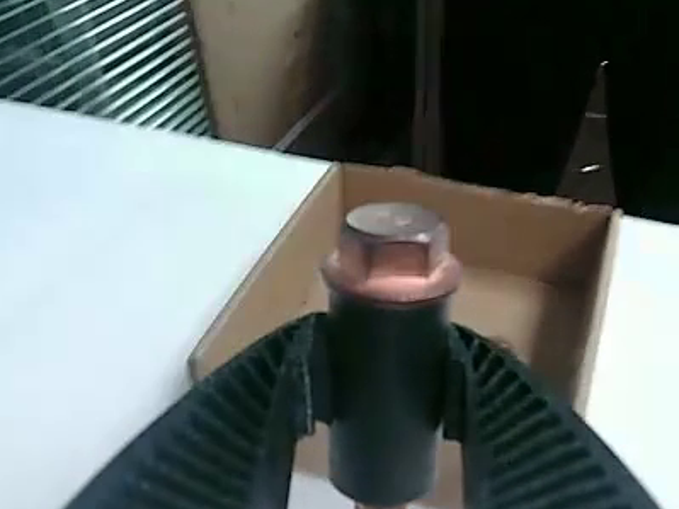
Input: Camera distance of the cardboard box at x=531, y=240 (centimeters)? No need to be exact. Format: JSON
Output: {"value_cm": 40}
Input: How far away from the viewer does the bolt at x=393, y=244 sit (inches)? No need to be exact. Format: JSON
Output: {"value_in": 5}
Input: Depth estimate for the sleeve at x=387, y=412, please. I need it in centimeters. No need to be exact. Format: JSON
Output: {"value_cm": 13}
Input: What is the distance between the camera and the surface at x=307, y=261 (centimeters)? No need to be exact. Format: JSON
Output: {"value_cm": 40}
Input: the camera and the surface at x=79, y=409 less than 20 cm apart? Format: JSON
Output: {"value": false}
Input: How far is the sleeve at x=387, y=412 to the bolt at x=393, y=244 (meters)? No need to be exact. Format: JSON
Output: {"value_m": 0.03}
